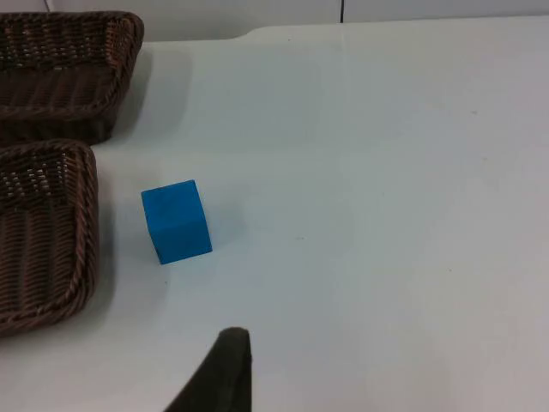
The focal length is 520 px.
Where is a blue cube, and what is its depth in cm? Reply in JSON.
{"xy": [174, 214], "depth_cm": 44.8}
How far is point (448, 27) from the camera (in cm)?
70.9
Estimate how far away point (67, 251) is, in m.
0.470
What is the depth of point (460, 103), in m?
0.604
